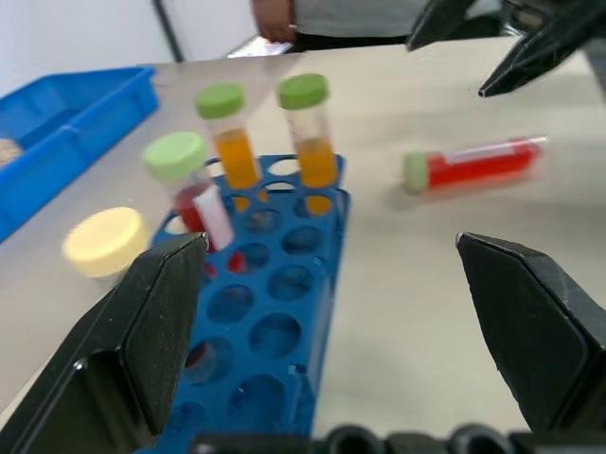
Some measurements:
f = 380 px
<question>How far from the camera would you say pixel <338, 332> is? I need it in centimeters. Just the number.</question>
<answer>23.8</answer>
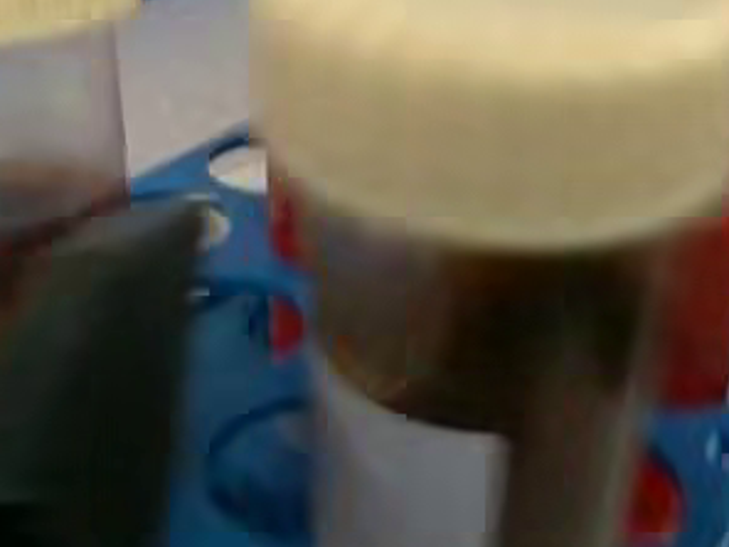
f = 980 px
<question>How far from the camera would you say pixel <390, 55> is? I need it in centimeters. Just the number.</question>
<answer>7.0</answer>
